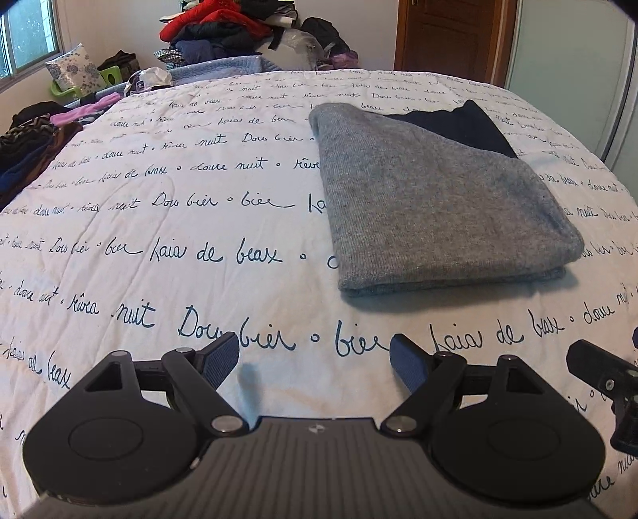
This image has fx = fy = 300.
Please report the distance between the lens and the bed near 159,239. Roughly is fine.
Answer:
24 cm
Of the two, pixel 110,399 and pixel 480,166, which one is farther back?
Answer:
Pixel 480,166
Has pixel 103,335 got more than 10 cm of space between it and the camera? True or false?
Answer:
True
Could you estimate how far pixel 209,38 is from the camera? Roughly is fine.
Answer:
129 cm
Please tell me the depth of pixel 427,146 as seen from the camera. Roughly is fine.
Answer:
27 cm
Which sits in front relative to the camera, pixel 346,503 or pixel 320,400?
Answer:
Pixel 346,503
